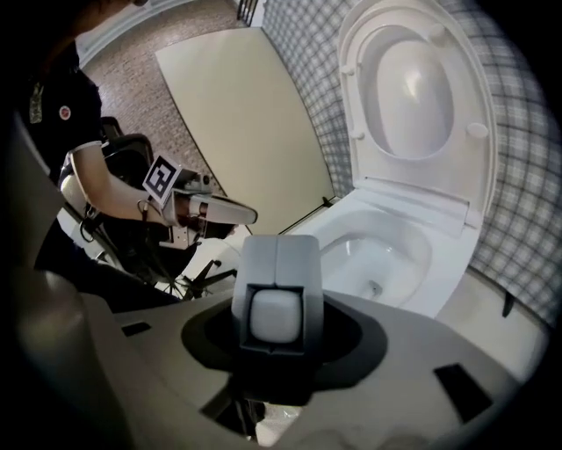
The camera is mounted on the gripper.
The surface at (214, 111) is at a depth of 66.7 centimeters.
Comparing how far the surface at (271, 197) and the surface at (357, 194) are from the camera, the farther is the surface at (271, 197).
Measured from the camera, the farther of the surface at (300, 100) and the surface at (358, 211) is the surface at (300, 100).
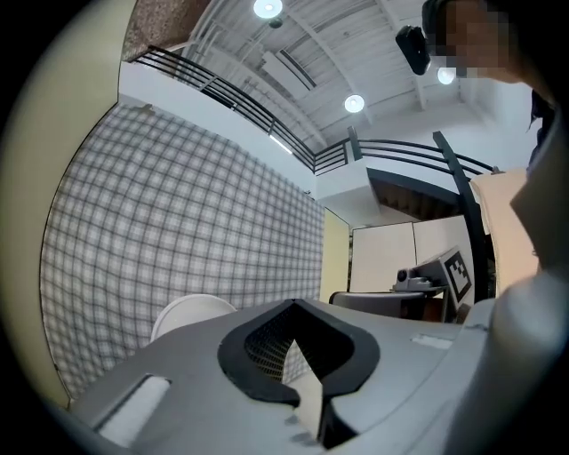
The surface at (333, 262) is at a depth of 146.0 centimeters.
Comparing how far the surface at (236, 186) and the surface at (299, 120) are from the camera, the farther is the surface at (299, 120).
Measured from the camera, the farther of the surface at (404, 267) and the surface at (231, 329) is the surface at (404, 267).
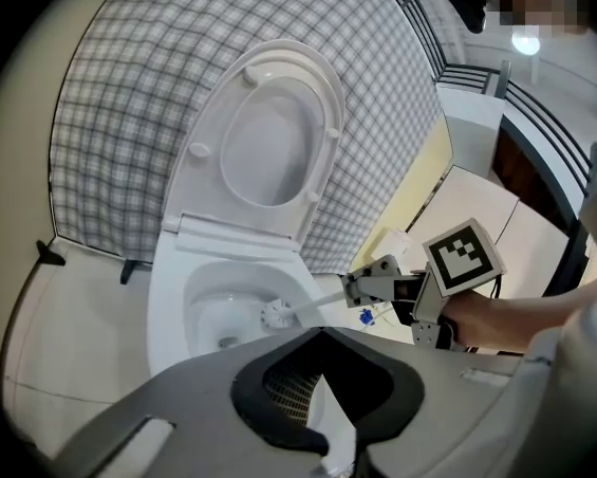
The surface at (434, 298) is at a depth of 12.4 centimeters.
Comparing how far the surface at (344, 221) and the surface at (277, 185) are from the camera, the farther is the surface at (344, 221).
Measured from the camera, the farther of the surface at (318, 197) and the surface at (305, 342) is the surface at (318, 197).
